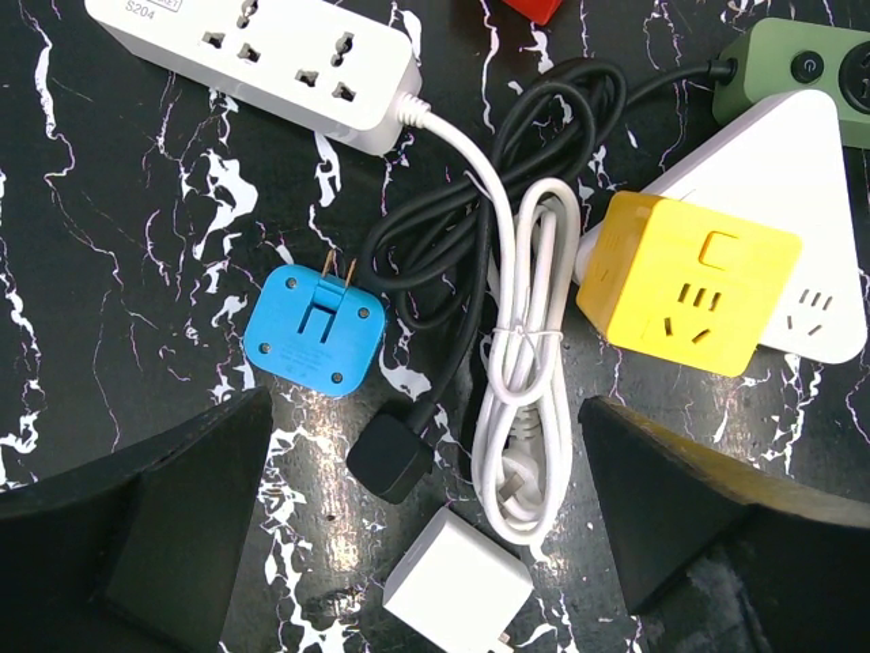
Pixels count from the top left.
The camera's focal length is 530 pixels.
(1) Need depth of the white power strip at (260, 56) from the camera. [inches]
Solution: about 9.6 in
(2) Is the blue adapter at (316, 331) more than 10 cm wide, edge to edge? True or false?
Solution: false
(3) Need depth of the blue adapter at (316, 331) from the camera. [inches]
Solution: about 10.7 in
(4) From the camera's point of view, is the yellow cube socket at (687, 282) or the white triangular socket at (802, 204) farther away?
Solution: the white triangular socket
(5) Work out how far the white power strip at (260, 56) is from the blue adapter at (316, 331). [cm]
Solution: about 13.2 cm
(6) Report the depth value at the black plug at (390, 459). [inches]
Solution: about 10.1 in
